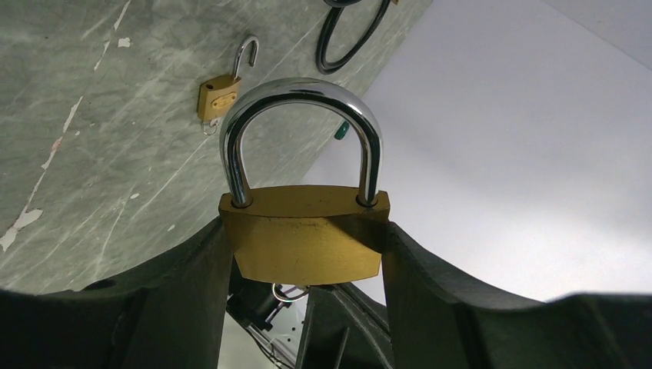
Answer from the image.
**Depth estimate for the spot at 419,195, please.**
approximately 779 millimeters

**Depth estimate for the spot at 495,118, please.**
approximately 722 millimeters

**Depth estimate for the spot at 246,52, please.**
approximately 274 millimeters

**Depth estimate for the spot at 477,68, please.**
approximately 721 millimeters

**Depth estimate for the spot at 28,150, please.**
approximately 174 millimeters

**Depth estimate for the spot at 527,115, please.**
approximately 707 millimeters

